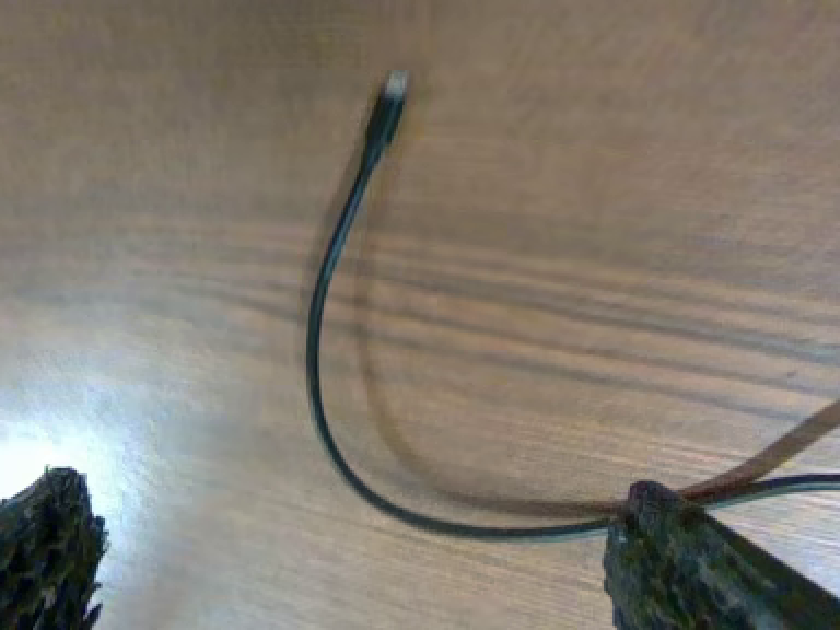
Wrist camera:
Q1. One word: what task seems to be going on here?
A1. Grasping

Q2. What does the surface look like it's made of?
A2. Wood or wood-look laminate

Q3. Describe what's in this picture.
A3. A dark cable with a metal-tipped connector curves across a brown wood-grain surface, with two dark, rough-textured gripper fingers at the bottom edge.

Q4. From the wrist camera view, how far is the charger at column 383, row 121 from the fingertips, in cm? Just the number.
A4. 17.1

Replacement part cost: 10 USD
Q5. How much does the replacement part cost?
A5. The replacement part costs 10 USD.

